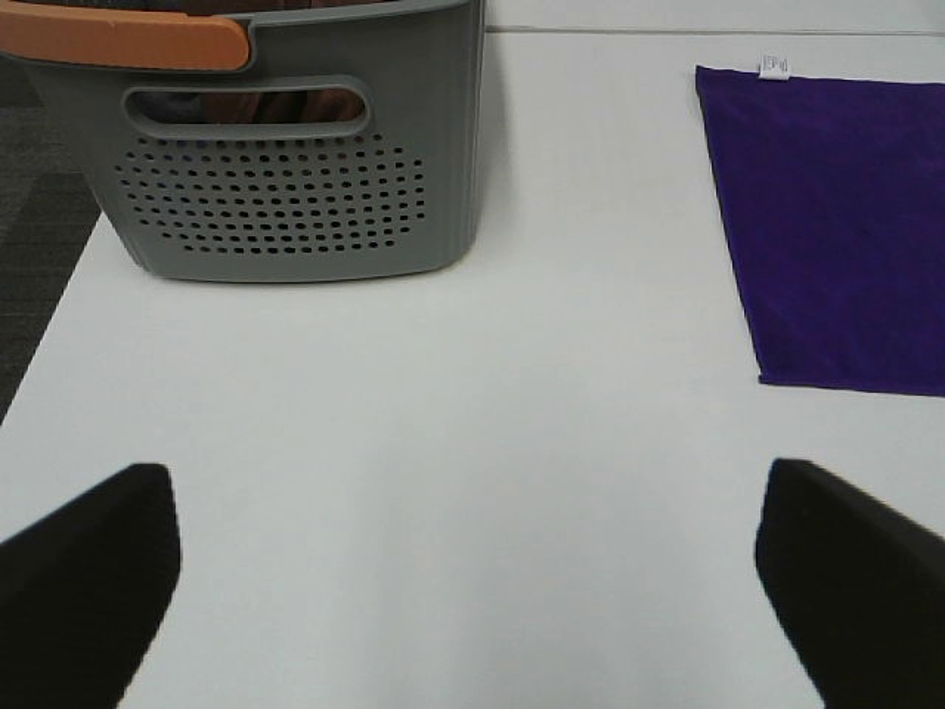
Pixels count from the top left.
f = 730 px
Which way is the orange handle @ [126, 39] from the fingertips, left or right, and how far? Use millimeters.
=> Left 151 mm.
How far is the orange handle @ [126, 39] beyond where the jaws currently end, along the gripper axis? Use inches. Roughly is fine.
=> 10 in.
